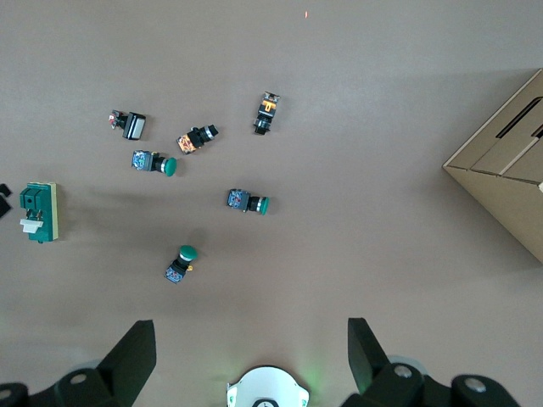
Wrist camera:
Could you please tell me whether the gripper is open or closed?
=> The gripper is open, with its two black fingers spread well apart.
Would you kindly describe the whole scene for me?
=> Several small parts, some with blue bodies and teal ends and others mostly black, are scattered over a plain greyish surface. A larger teal part sits near the left edge, and a tan cardboard-like box with dark slots is partly visible on the right. Black gripper fingers and a white rounded piece appear along the bottom.
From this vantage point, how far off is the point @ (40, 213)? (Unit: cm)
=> 65.5 cm
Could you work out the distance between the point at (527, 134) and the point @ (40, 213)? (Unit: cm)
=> 87.6 cm
